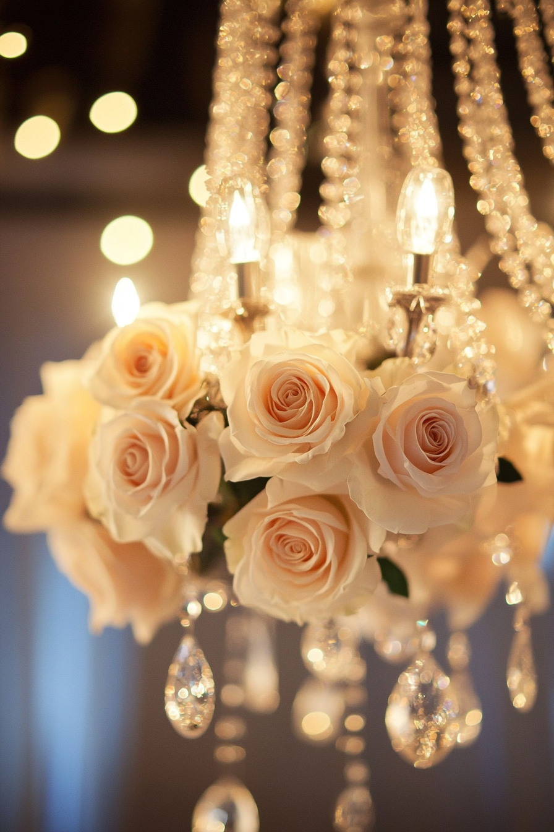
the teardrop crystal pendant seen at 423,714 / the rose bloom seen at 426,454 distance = 17.0cm
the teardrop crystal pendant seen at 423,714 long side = 6.9cm
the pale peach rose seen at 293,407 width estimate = 7.8cm
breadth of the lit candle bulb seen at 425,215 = 3.3cm
